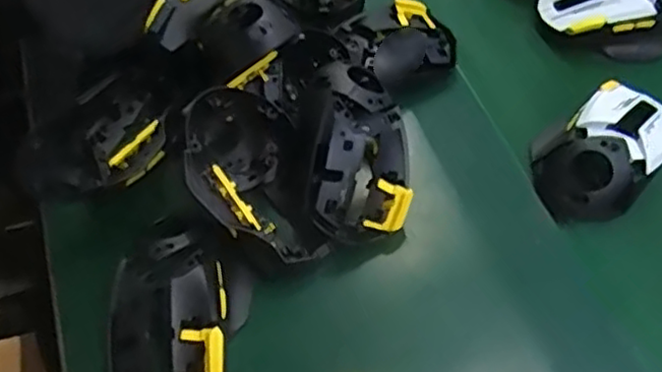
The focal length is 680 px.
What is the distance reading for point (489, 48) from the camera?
1.803 feet

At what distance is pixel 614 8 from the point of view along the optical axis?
50.4 cm

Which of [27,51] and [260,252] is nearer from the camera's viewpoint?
[260,252]

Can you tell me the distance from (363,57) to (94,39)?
0.579 feet

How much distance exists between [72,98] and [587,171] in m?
0.331

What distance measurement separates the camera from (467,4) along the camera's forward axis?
569 mm

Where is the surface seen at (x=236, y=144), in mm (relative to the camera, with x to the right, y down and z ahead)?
(-60, -26, 432)

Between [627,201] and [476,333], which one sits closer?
[476,333]

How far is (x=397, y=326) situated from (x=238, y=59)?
0.602 feet

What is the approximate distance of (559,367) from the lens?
37.9 centimetres

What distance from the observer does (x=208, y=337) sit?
1.163 ft

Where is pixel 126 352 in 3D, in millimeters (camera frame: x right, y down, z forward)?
(-108, 88, 364)

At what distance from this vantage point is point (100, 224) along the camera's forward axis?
1.394 ft

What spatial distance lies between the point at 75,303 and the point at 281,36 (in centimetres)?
20.6

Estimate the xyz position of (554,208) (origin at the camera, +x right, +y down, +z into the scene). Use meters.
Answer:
(0.143, 0.015, 0.436)

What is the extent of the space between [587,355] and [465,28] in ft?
0.925

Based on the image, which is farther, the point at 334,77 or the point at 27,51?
the point at 27,51

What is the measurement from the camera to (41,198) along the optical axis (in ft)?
1.318

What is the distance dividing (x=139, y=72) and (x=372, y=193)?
0.181 metres

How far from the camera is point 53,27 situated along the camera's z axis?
44.0 centimetres

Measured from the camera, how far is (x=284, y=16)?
1.387ft
